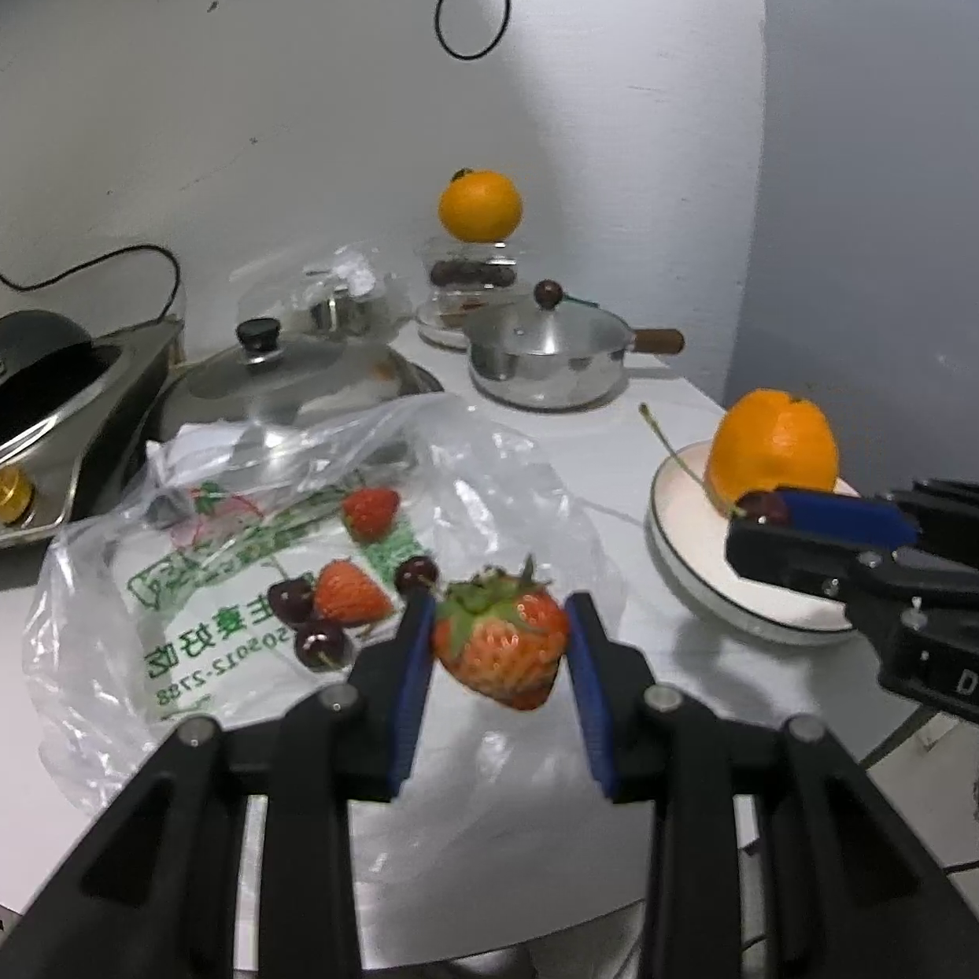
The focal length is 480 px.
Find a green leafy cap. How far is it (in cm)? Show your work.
Pixel: (478, 597)
Edges: (447, 621), (543, 586)
Size in pixels = √((543 - 447)² + (621 - 586)²) = 102 px
Actual size ≈ 2.4 cm
Distance from the camera = focal length × actual size / size in pixels = 480 × 2.4 / 102 = 11.3 cm
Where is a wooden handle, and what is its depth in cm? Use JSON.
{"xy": [660, 341], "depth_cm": 46.6}
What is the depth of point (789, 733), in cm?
6.3
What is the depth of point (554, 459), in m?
0.384
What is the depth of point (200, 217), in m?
0.488
